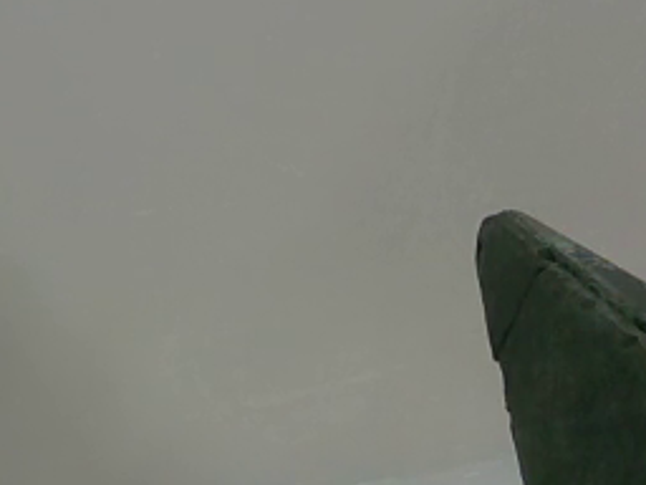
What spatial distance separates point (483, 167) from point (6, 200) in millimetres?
273

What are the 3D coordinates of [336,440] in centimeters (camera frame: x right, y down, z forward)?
(0.6, 12.5, 66.1)

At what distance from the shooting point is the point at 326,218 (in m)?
0.582

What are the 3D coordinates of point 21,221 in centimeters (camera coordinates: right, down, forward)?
(-17.2, -1.2, 54.9)

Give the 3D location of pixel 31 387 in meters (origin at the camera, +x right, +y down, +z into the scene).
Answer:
(-0.179, 0.089, 0.603)

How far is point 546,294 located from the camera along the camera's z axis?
0.418ft

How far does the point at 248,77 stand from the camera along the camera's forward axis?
53.0 centimetres

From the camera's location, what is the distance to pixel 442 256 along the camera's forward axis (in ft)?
1.995

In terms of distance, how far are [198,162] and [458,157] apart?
149 mm

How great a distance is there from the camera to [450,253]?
608 mm

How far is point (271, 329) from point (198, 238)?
3.05 inches

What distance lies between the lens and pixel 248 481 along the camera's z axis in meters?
0.665

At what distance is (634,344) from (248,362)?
20.78 inches

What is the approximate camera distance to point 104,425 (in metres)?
0.625

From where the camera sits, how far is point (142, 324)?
59.5 cm

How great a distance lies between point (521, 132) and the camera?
576 mm

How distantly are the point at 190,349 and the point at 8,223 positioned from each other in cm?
13.7
